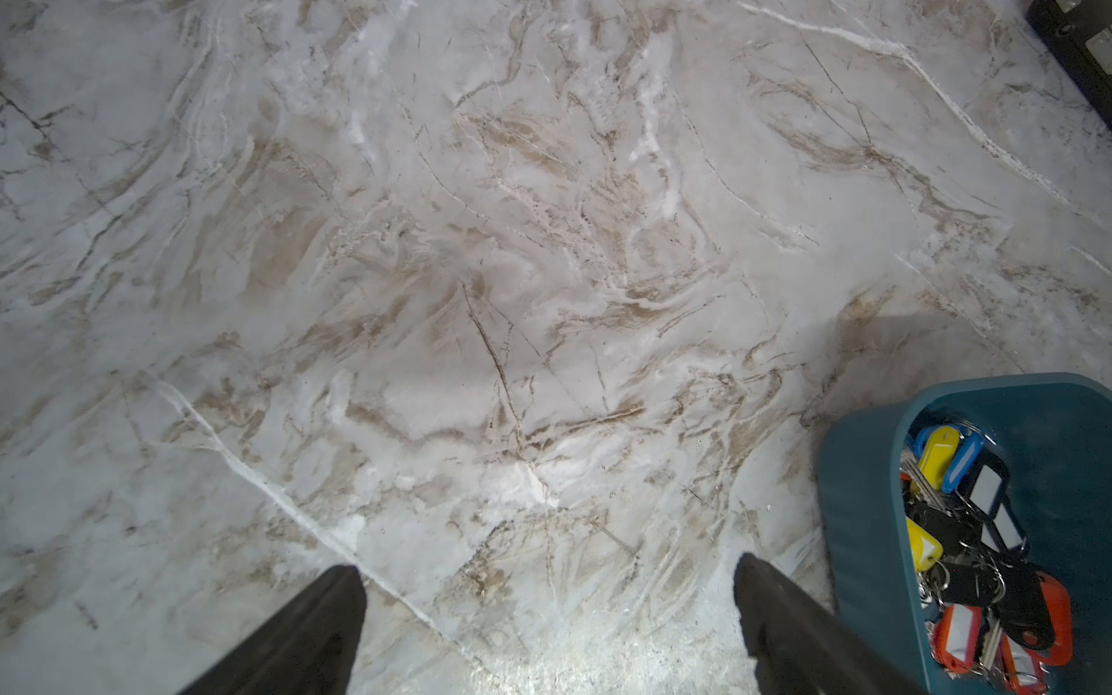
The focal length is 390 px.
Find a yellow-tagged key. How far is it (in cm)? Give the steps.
Pixel: (944, 440)
Edge pixels: (926, 479), (950, 426)
Size in the image = sqrt((950 - 926)^2 + (479 - 426)^2) = 58 px
Actual size: about 3.6 cm
Distance = focal length * actual size / size in the image = 390 * 3.6 / 58 = 24.2 cm
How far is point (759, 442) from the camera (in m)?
0.257
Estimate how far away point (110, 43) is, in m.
0.251
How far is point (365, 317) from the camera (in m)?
0.241
